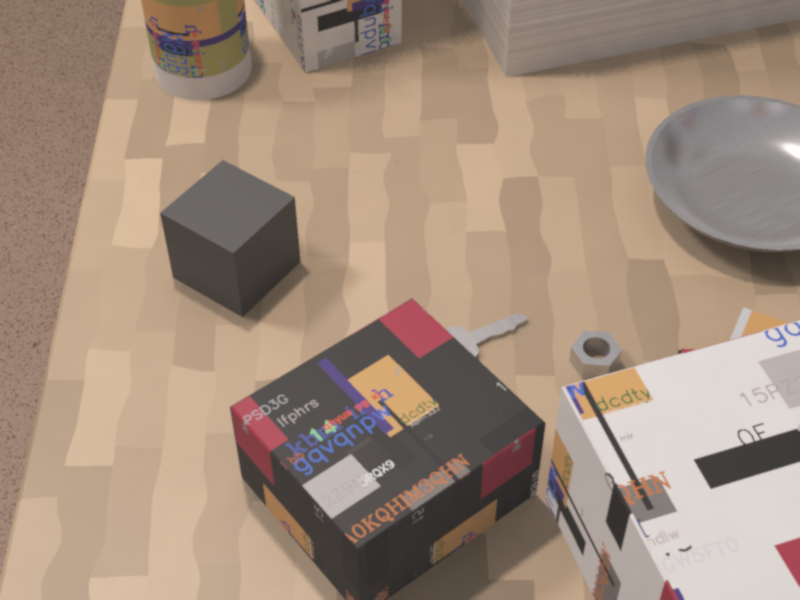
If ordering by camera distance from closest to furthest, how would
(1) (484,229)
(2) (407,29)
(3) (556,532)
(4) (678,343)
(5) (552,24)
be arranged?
1. (3) (556,532)
2. (4) (678,343)
3. (1) (484,229)
4. (5) (552,24)
5. (2) (407,29)

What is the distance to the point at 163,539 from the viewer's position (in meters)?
0.523

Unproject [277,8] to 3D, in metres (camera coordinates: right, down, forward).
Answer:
(-0.068, -0.161, 0.724)

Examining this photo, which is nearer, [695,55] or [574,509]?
[574,509]

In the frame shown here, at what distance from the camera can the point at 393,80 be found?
28.07 inches

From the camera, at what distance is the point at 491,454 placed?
1.604 ft

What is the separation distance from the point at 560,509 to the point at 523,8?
32.4cm

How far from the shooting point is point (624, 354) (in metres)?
0.585

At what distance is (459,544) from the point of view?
517 mm

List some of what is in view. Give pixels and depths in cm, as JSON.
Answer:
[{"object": "nut", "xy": [595, 345], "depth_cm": 58.3}, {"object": "cube", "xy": [232, 237], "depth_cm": 57.5}]

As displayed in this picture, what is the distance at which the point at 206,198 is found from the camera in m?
0.591

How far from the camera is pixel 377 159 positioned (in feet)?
2.202

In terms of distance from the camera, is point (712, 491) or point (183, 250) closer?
point (712, 491)

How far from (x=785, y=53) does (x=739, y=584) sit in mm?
436

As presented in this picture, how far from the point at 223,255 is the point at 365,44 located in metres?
0.200

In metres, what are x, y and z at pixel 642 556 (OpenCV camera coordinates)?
(0.071, 0.075, 0.382)

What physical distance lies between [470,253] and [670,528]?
10.46 inches

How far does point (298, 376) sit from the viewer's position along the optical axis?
514 mm
